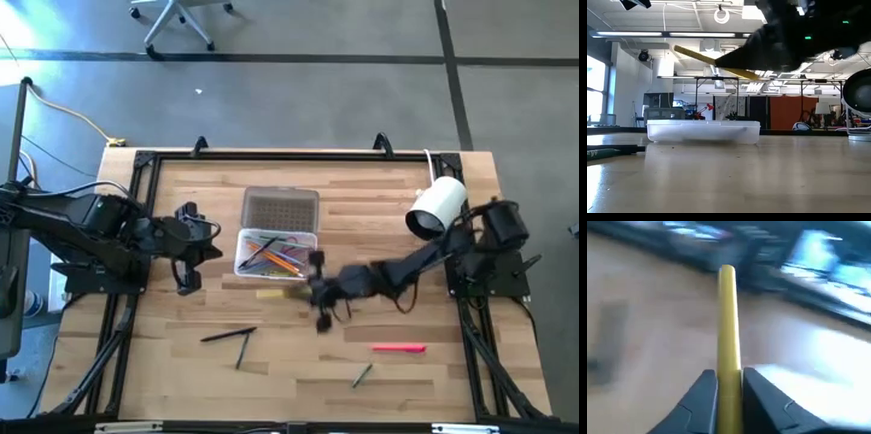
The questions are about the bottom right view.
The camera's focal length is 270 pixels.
> How far is the yellow marker at 728,342 from the tool's pointing line, up or down, in the wrist camera image? Answer in a sentence.
In the eye-in-hand camera, the up/down gap between the gripper's aim and the yellow marker at 728,342 is 1.5 centimetres up.
> Along the approach axis only, how far from the fingertips to the yellow marker at 728,342? Answer in a sentence.
The approach-axis offset between the TCP and the yellow marker at 728,342 is 0.5 centimetres.
